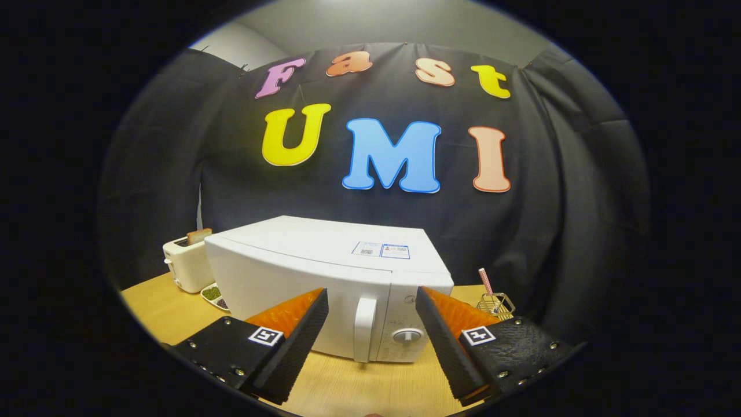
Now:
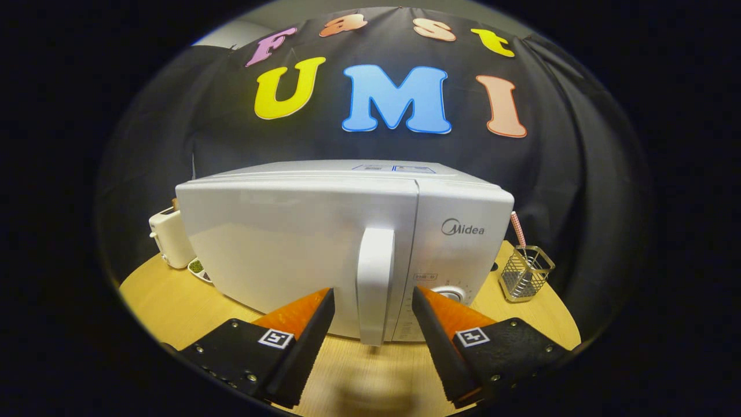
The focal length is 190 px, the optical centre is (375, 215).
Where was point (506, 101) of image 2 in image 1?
[494, 154]
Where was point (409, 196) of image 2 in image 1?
[385, 285]
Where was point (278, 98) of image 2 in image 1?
[285, 145]
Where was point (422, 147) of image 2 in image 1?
[412, 204]
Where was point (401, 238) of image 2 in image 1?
[380, 303]
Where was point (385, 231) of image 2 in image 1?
[371, 299]
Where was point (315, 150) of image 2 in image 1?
[317, 201]
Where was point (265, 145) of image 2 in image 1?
[272, 189]
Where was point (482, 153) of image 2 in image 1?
[466, 208]
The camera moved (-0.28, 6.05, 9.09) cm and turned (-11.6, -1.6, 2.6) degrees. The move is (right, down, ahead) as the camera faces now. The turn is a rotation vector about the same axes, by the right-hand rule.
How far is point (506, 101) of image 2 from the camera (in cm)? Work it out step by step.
Same point in image 1: (494, 154)
Lens distortion: too large to triangulate
Depth by eye ≈ 40.4 cm
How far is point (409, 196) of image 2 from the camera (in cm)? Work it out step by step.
Same point in image 1: (385, 285)
Lens distortion: too large to triangulate
Depth by eye ≈ 11.5 cm
